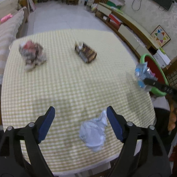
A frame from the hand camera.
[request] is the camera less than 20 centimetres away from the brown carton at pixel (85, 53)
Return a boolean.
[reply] False
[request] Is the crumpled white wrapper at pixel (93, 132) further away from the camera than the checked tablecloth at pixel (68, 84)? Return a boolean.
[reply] False
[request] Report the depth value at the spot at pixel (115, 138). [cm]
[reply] 19.9 centimetres
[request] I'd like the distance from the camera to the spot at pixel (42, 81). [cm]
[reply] 20.7 centimetres
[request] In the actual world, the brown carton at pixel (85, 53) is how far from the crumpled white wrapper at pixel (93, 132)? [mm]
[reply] 234 millimetres
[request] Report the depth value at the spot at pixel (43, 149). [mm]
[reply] 143 millimetres
